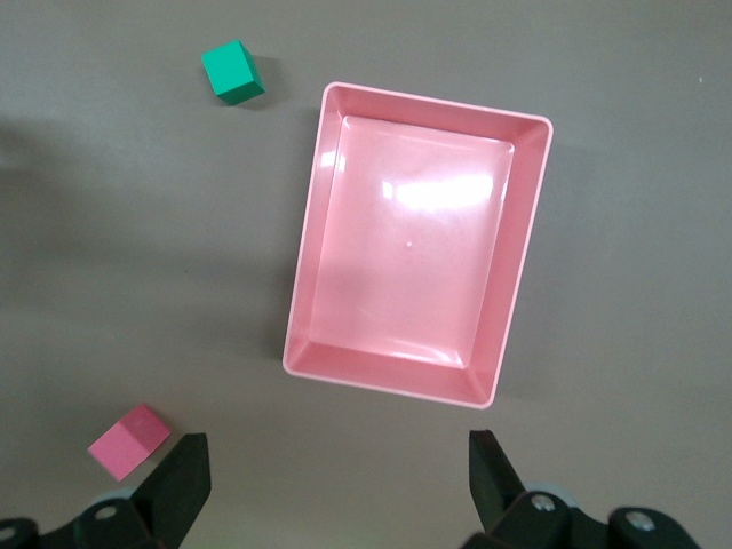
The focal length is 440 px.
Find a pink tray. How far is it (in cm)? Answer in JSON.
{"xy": [426, 185], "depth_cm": 56.2}
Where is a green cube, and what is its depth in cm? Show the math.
Pixel: (230, 65)
Edge pixels: (211, 81), (254, 64)
Size in the image = sqrt((254 - 211)^2 + (81 - 64)^2) = 46 px
True size ≈ 5.5 cm
Distance from the camera = focal length * true size / size in the image = 440 * 5.5 / 46 = 52.6 cm
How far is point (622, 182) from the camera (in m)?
0.551
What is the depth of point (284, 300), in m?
0.592
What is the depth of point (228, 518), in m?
0.641
